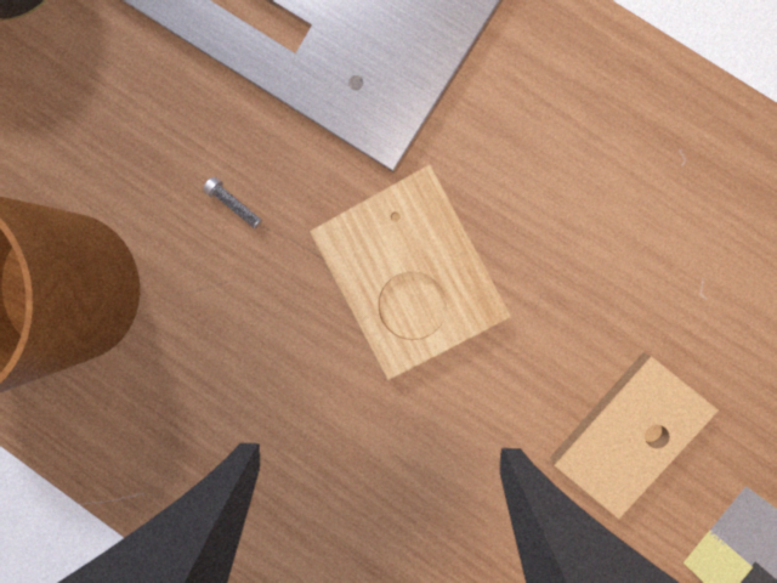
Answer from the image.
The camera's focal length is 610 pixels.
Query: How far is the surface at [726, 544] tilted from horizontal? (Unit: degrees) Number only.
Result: 58
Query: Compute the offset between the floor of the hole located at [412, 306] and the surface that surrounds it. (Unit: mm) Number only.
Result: 6
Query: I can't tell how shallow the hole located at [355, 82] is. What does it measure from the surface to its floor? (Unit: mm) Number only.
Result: 9
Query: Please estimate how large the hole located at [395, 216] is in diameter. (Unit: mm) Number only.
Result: 4
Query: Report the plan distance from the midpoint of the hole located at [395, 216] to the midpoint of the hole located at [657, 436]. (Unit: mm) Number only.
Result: 146
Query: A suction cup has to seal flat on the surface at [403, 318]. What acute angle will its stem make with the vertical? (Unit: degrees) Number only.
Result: 0
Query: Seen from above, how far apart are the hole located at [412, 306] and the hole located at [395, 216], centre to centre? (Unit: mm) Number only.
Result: 40
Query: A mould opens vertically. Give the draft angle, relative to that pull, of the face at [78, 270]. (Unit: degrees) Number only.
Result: 3
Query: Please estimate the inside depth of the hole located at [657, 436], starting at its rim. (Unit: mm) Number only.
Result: 10
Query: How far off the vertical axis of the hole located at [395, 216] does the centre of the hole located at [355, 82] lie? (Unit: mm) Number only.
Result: 62
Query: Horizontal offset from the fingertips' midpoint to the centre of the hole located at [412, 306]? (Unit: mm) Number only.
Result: 20
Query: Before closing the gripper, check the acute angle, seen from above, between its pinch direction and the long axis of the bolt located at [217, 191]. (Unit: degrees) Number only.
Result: 38
